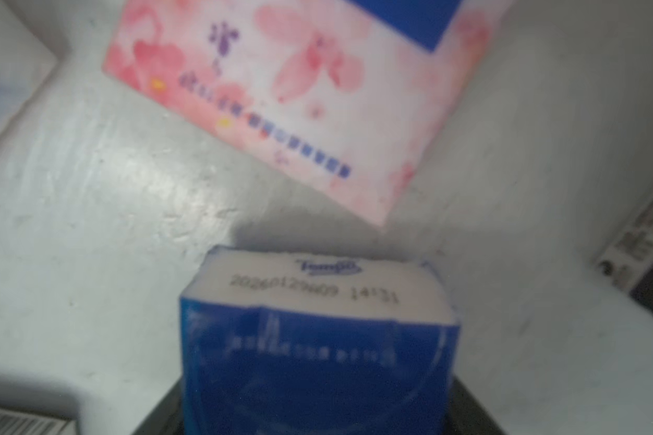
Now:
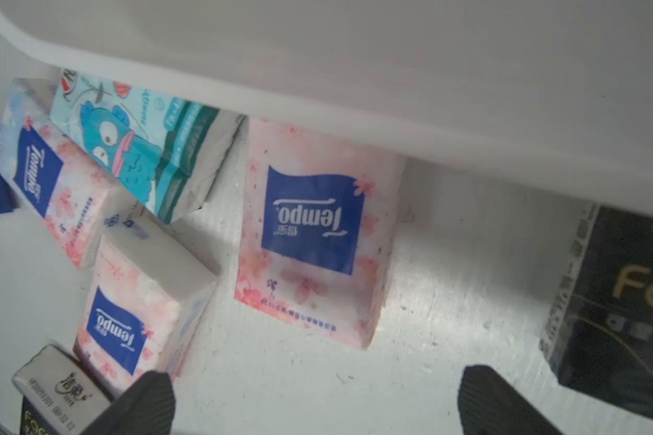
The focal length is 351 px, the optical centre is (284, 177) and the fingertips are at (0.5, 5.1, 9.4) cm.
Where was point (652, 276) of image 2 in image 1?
out of view
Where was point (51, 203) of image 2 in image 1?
out of view
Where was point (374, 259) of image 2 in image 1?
[491, 31]
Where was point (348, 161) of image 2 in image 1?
out of view
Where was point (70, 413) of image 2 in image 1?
out of view
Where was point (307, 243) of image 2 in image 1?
out of view
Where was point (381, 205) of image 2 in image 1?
out of view
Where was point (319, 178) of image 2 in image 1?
out of view
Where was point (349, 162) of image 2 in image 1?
out of view
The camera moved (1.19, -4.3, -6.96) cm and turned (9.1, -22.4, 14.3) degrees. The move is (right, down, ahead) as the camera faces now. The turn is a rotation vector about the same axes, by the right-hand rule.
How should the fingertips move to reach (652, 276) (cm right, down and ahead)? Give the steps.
Same point in image 1: out of view, so can't triangulate
Estimated depth ~ 8.9 cm
Right of the camera ~ 9.3 cm
Down from the camera ~ 2.3 cm
From the fingertips = (right, down, depth) - fingertips = (9.3, 2.3, 8.9) - (0.5, 5.1, 9.4) = (8.8, -2.8, -0.5) cm
Would closing now pinch that exact spot? no
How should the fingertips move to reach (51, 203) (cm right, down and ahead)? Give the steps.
Same point in image 1: out of view, so can't triangulate
Estimated depth ~ 15.9 cm
Right of the camera ~ -10.7 cm
Down from the camera ~ 1.1 cm
From the fingertips = (right, down, depth) - fingertips = (-10.7, 1.1, 15.9) - (0.5, 5.1, 9.4) = (-11.2, -4.0, 6.5) cm
Would closing now pinch that exact spot? no
